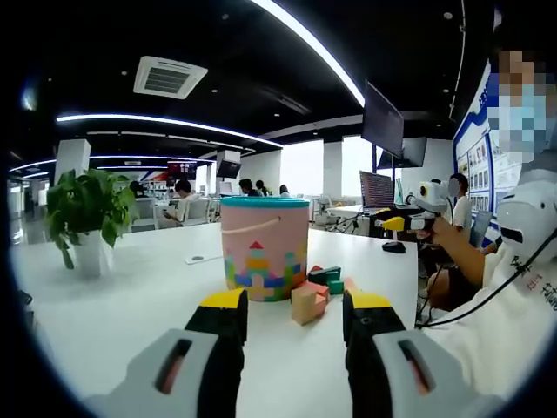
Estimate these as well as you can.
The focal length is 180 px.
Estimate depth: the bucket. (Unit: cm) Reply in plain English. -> 32 cm or so.
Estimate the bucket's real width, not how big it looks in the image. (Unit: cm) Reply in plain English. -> About 17 cm.
